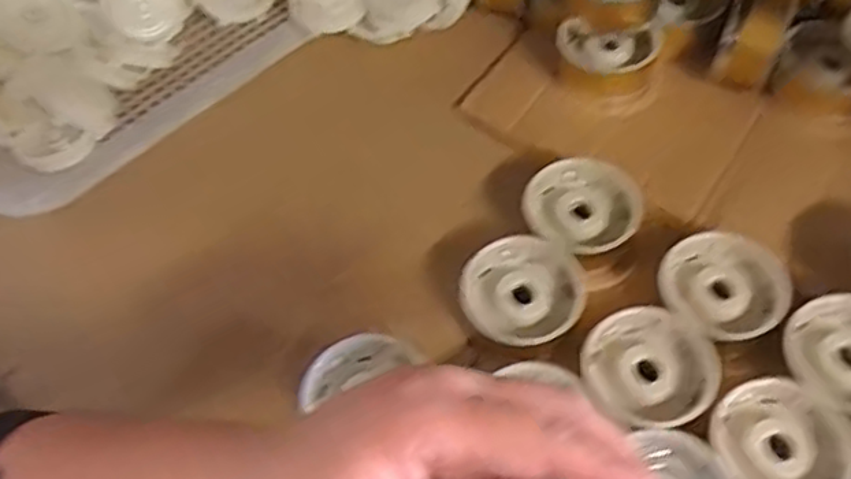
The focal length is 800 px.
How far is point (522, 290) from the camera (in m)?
0.446
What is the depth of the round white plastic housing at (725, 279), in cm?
45.8
